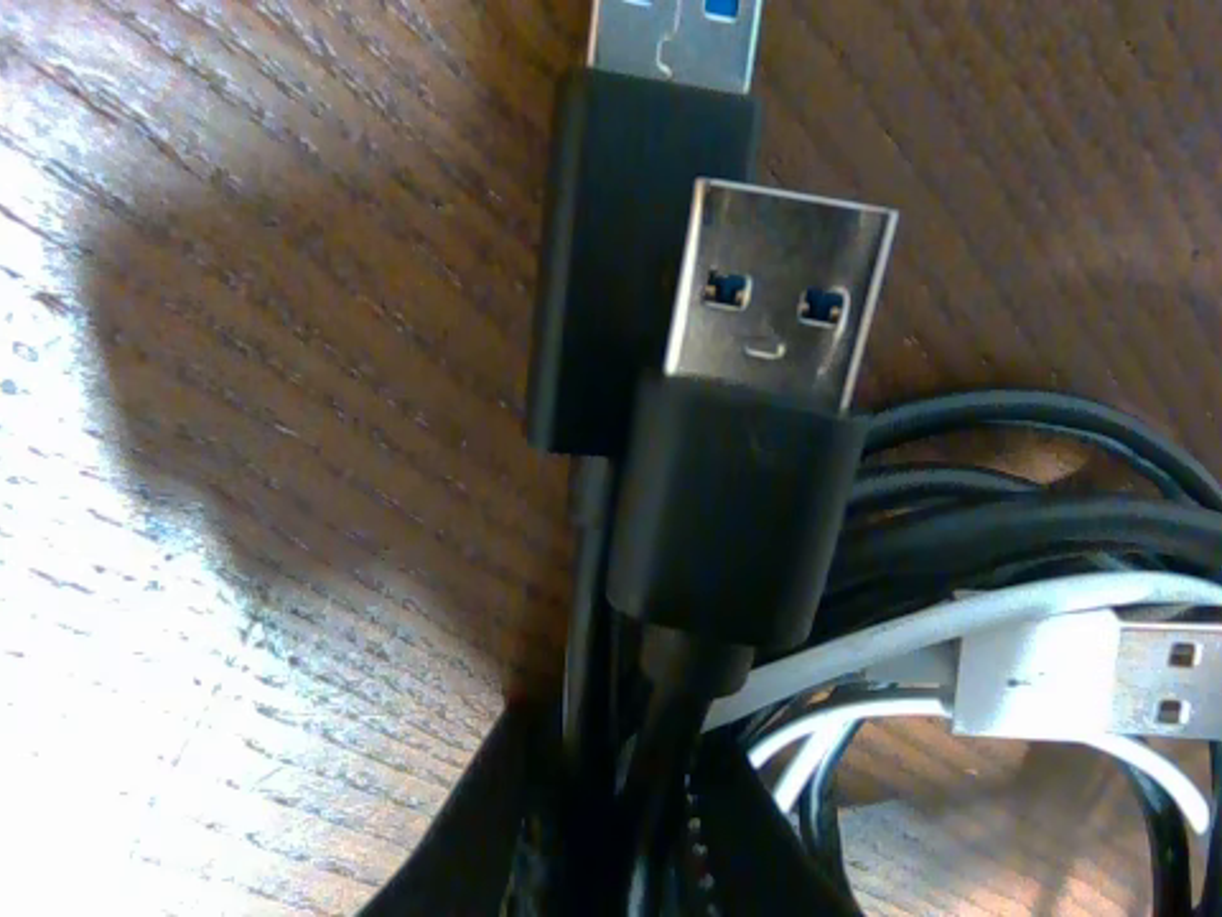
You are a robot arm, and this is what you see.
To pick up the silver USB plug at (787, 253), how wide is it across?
approx. 0.013 m
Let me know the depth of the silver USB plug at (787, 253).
approx. 0.053 m
